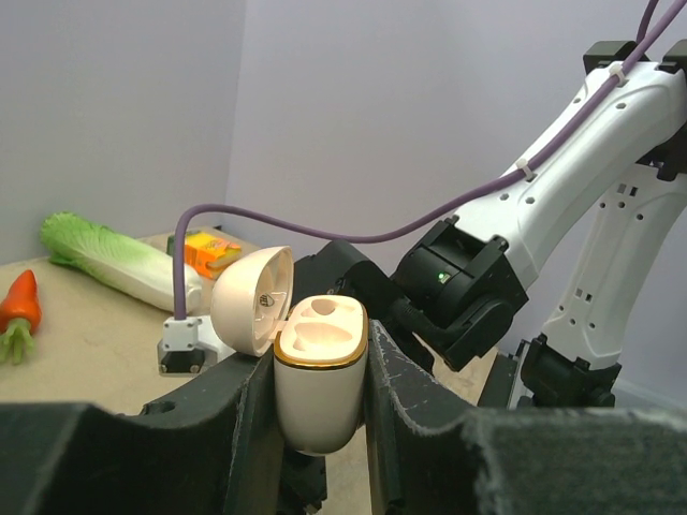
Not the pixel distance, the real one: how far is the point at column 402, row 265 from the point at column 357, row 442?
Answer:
Approximately 247 millimeters.
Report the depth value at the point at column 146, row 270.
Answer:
Approximately 585 millimeters.
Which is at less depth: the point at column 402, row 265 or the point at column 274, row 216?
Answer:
The point at column 402, row 265.
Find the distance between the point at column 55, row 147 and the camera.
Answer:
Approximately 644 millimeters.
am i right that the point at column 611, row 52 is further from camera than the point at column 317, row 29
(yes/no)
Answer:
No.
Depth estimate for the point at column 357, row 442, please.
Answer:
Approximately 458 millimeters.
